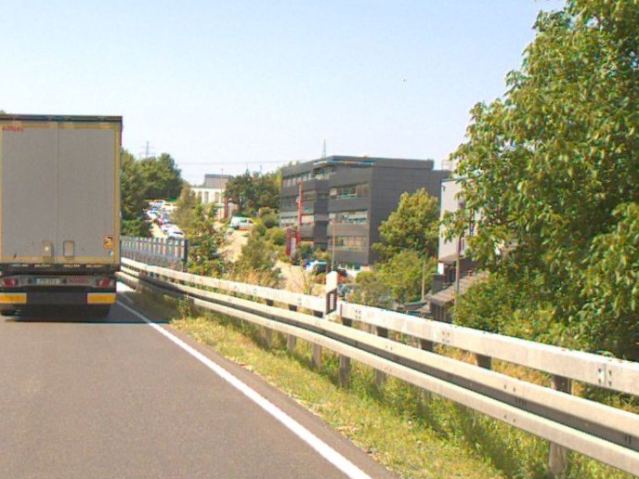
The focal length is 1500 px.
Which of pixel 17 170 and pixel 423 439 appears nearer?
pixel 423 439

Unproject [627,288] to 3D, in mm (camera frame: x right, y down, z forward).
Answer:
(3781, 582, 19264)

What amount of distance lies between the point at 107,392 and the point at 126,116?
1370 cm

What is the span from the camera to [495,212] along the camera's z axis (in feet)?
78.0

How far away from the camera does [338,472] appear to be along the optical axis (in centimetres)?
1062

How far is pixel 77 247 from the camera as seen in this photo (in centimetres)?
2897

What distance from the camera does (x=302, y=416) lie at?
550 inches

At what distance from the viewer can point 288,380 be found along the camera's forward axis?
58.9 feet

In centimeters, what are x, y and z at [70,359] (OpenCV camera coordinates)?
(-339, 157, 2023)

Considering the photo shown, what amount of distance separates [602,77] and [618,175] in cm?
298

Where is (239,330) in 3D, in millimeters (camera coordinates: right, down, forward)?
(-1371, 1487, 25614)

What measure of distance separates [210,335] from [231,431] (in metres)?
12.2

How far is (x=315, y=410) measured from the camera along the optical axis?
1458 centimetres

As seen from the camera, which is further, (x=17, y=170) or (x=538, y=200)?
(x=17, y=170)

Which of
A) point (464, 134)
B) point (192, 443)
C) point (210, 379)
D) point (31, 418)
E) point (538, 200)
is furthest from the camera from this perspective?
point (464, 134)

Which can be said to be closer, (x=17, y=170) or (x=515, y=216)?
(x=515, y=216)

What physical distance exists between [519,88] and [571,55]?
2.85 feet

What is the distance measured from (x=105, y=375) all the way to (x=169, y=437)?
5.94 m

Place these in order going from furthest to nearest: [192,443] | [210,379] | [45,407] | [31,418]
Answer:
[210,379]
[45,407]
[31,418]
[192,443]

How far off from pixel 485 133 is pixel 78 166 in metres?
8.45

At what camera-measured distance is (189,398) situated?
1543 cm

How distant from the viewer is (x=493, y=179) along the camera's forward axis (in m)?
24.0

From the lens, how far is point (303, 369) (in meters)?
19.6
